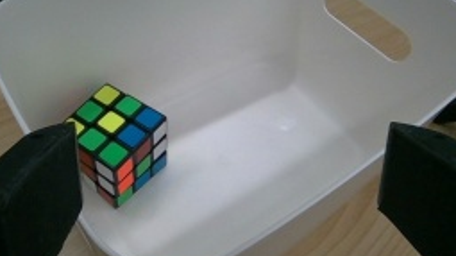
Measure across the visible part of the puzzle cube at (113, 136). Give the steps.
Actual span ≈ 7.6 cm
Edges: (82, 105), (153, 176)
Span in the image = √((153 − 82)² + (176 − 105)²) = 100 px
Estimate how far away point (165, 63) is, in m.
0.327
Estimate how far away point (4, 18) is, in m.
0.207
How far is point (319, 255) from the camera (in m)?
0.292
